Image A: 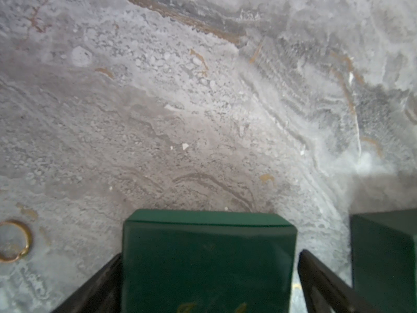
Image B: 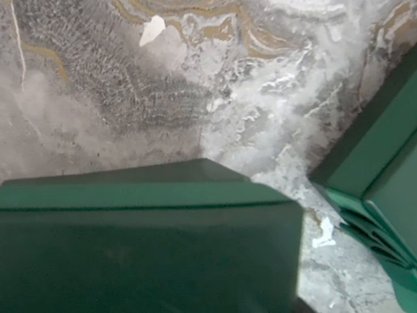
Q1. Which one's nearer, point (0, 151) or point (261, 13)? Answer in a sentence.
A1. Of point (0, 151) and point (261, 13), the one in front from the camera's view is point (0, 151).

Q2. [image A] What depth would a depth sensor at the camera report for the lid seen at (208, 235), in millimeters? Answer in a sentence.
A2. The lid seen at (208, 235) sits 76 mm from the camera.

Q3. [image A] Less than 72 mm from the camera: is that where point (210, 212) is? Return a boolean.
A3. False

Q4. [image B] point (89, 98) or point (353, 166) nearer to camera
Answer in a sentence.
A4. Looking at point (89, 98) and point (353, 166), what sits nearer the lens is point (89, 98).

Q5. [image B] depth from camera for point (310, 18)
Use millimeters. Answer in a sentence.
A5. Point (310, 18) sits 158 mm from the camera.

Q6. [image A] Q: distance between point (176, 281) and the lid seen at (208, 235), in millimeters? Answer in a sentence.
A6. The straight-line distance between point (176, 281) and the lid seen at (208, 235) is 23 mm.

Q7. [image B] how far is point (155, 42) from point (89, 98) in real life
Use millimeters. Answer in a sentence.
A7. Going straight from point (89, 98) to point (155, 42) covers 33 mm.

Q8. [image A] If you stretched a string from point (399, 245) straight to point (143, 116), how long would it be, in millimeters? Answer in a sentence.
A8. The 3D distance between point (399, 245) and point (143, 116) comes to 140 mm.

